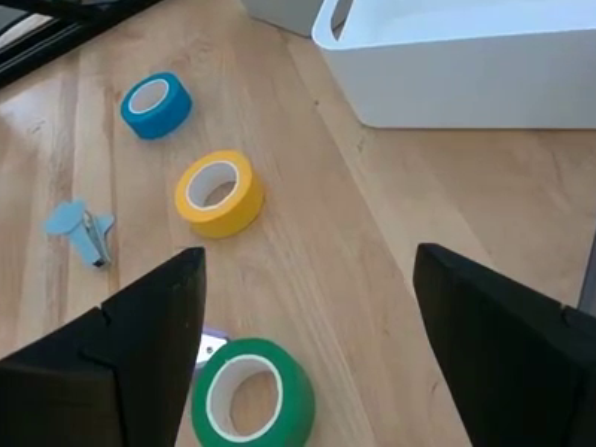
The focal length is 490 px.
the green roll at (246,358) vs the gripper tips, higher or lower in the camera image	lower
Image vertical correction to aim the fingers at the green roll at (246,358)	down
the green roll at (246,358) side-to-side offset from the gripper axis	2.0 cm left
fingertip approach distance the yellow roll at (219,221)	20.3 cm
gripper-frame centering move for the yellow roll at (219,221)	4.1 cm left, then 8.5 cm down
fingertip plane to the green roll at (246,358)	11.3 cm
